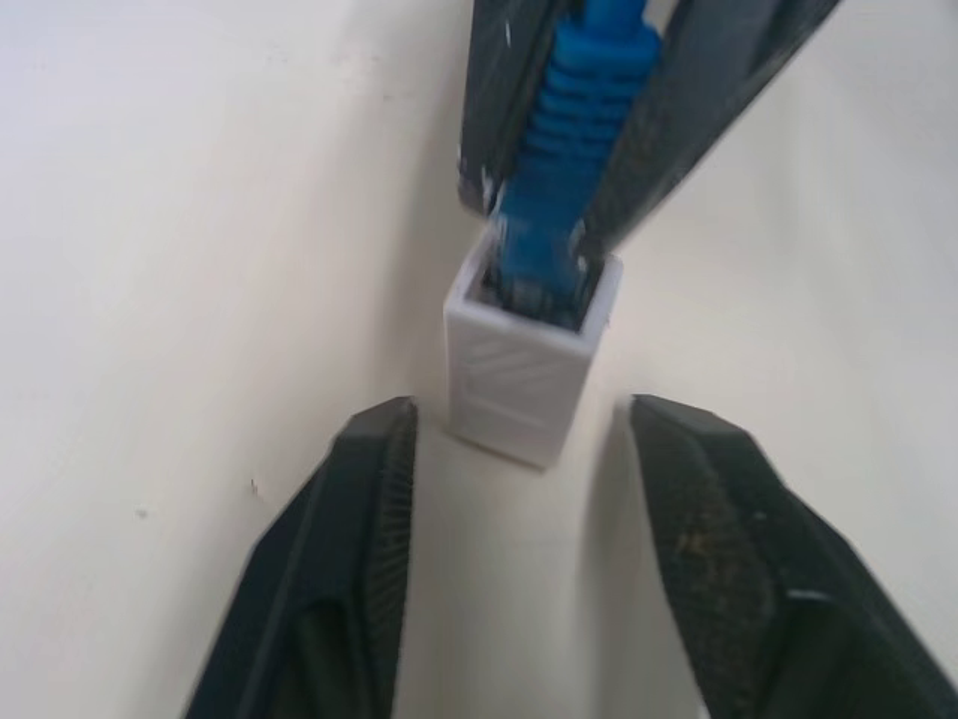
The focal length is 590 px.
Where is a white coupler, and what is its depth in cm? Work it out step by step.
Position in the image: (527, 367)
Opposite edges: (443, 314), (589, 367)
Size in the image = √((589 - 443)² + (367 - 314)²) = 155 px
Physical size ≈ 2.0 cm
Distance = focal length · physical size / size in the image = 590 · 2.0 / 155 = 7.6 cm
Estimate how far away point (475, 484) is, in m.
0.100
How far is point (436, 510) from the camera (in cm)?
9.8
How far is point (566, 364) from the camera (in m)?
0.077
